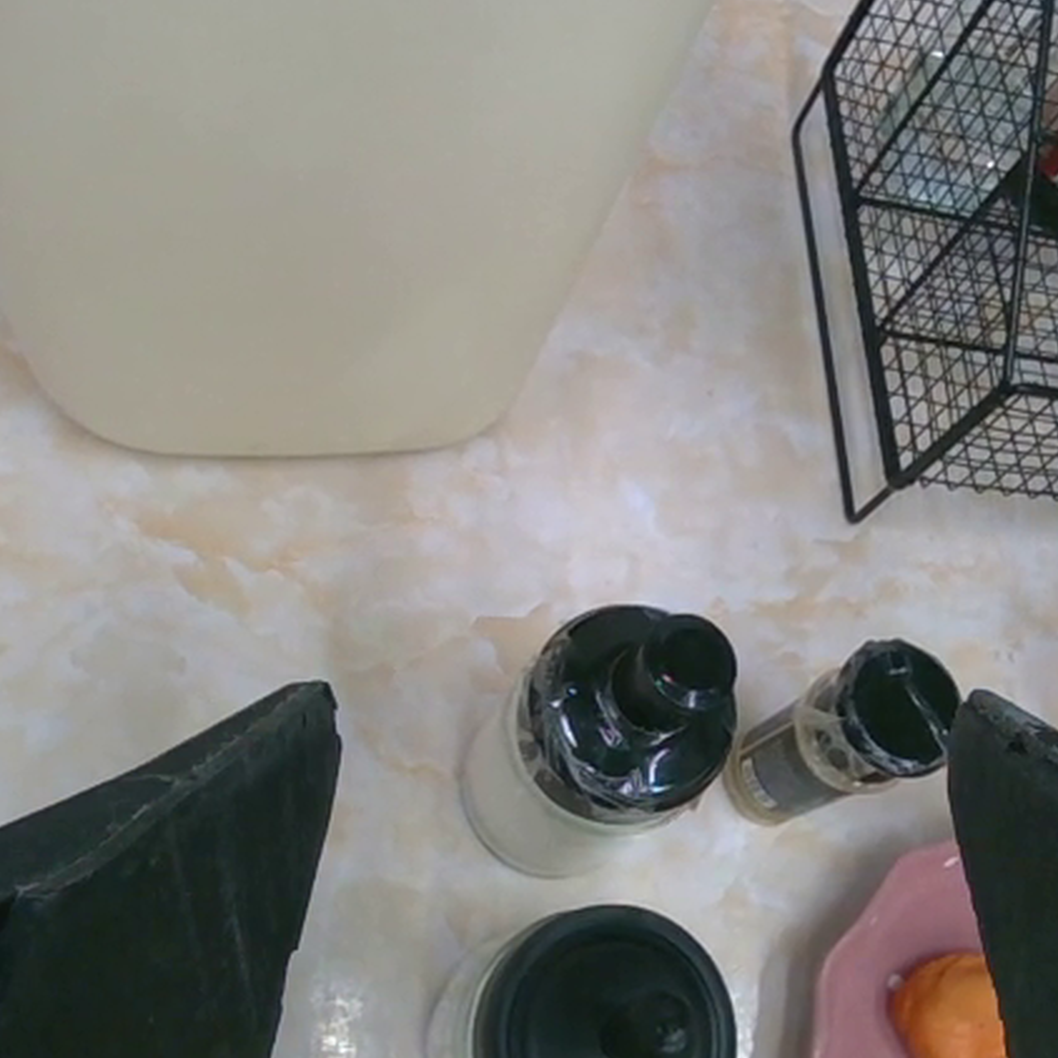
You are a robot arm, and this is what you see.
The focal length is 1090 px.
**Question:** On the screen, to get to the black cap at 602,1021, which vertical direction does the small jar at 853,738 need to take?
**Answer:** down

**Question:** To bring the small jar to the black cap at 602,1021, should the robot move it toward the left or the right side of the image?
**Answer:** left

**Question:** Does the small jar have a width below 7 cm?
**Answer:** yes

